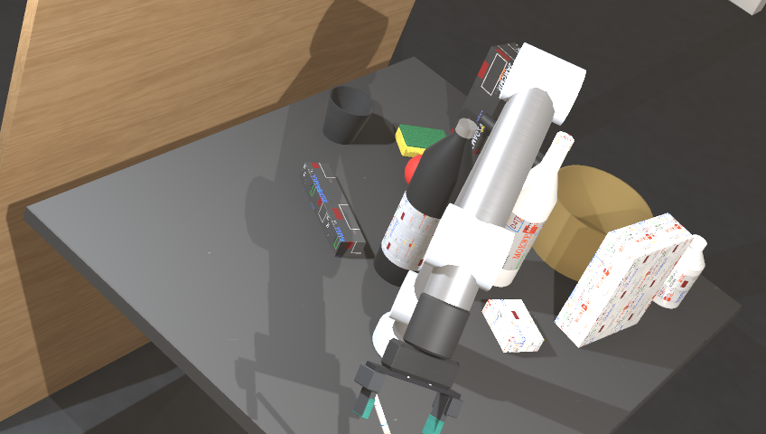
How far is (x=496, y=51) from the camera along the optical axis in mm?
2374

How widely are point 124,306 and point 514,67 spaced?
0.685m

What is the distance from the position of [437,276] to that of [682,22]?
3.667 meters

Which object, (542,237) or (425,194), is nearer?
(425,194)

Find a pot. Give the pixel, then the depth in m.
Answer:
(590, 206), 2.409 m

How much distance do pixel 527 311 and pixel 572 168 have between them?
1.164 ft

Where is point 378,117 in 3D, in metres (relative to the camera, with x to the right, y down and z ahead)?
(-0.008, -0.190, 2.453)

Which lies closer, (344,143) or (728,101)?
(344,143)

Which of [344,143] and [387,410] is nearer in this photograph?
[387,410]

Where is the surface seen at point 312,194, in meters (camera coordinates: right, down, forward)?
(-0.119, -0.038, 2.172)

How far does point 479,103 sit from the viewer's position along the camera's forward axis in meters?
2.432

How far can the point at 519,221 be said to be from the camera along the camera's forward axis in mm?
2097

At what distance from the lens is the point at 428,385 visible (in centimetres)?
152.3

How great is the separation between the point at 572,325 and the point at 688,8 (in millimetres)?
3191

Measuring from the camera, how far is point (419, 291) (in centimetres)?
188.0

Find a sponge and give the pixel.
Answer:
(416,139)

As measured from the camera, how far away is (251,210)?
211.0 cm

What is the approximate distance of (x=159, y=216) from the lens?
6.625ft

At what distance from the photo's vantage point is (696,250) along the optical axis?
7.375 feet
